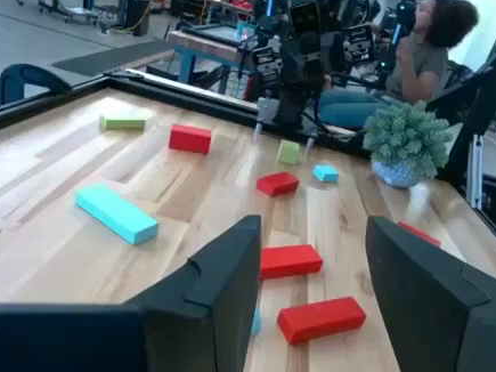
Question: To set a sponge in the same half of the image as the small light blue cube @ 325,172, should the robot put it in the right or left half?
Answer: right

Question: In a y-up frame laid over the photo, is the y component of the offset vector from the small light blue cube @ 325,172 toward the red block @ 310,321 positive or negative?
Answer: negative

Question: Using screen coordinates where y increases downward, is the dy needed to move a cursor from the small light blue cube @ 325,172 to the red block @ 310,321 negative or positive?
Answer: positive

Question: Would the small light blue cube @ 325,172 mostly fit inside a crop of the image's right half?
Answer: yes

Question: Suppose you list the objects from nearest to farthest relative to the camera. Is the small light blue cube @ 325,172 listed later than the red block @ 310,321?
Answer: yes

